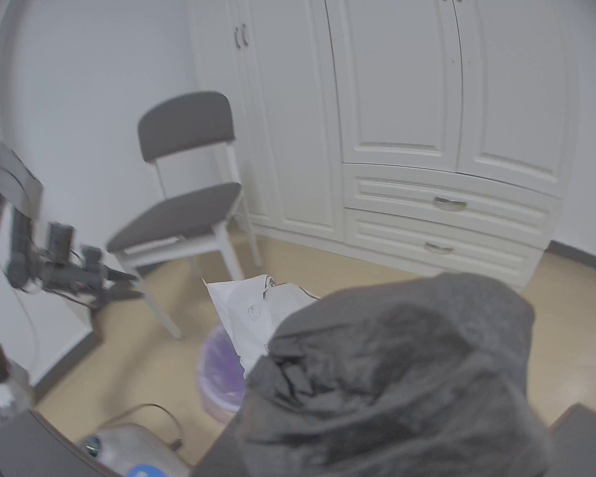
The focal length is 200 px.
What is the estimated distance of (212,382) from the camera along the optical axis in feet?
0.972

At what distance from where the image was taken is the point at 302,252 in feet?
3.428

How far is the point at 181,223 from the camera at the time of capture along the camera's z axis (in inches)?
17.30

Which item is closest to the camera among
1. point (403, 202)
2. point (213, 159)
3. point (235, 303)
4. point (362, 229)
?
point (235, 303)

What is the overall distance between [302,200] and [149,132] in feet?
2.328

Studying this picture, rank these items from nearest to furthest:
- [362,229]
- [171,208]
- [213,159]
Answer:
[171,208] → [362,229] → [213,159]

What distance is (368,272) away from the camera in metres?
0.837

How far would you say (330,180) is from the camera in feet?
2.614

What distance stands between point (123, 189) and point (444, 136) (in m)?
1.452

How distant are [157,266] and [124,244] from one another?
844 millimetres

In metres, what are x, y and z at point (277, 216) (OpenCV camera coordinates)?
(-0.111, -0.119, 1.086)

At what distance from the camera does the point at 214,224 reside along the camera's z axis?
0.442m

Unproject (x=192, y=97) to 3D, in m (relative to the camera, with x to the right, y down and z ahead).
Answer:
(-0.382, -0.519, 0.594)

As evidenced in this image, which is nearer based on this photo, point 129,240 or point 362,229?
point 129,240

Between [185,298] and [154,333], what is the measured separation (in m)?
0.215

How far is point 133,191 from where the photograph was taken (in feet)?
3.026

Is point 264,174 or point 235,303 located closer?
point 235,303

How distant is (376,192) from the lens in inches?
27.81

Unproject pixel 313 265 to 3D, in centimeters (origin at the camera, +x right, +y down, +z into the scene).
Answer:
(7.7, 12.8, 94.1)

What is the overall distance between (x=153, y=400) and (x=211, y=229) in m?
0.595

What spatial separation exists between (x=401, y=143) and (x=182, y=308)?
1.082 metres

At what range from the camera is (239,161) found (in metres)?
1.035

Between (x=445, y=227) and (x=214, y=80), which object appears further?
(x=214, y=80)
